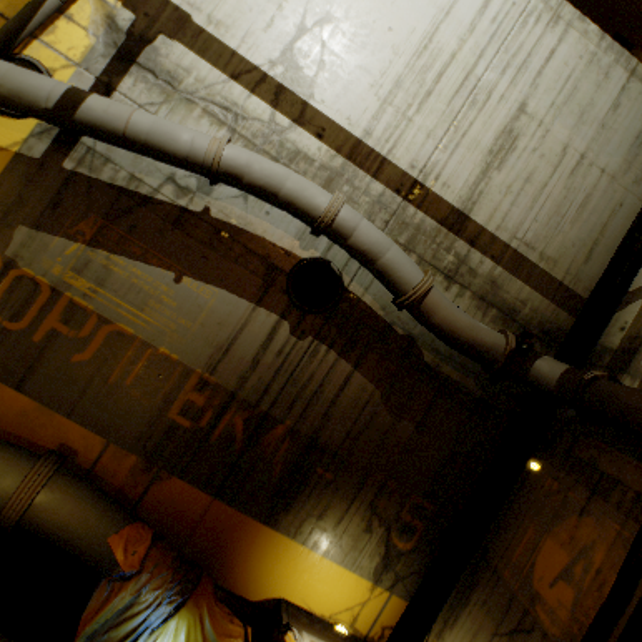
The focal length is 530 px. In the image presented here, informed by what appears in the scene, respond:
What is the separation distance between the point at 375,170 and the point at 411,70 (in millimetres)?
1610

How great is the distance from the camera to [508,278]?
26.4 ft

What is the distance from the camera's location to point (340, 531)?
8.16 meters

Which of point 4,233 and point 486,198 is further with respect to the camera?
point 486,198

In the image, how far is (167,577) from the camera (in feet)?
22.4

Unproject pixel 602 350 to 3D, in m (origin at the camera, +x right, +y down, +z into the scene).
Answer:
(4.18, 0.41, 7.58)

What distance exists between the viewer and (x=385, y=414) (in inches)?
317

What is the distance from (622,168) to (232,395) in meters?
7.07

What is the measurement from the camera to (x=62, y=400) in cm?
758

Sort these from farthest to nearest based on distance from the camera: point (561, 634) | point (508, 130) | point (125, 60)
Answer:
point (508, 130) → point (125, 60) → point (561, 634)

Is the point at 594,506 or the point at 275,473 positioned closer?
the point at 594,506

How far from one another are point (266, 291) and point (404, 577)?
4.82 m

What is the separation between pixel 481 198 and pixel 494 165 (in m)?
0.56

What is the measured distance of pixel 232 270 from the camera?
300 inches

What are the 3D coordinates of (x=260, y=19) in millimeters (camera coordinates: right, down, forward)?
(-845, -4293, 7321)

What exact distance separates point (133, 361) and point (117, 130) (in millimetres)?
3095

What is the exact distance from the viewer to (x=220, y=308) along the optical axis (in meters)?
7.67

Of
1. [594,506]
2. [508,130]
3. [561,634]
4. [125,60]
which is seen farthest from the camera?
[508,130]

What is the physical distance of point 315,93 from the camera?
750 centimetres

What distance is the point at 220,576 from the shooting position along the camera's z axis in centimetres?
803

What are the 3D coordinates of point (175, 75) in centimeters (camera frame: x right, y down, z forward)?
(-198, -340, 729)

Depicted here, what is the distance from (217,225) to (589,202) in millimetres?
5809

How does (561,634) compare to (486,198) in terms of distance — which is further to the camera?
(486,198)
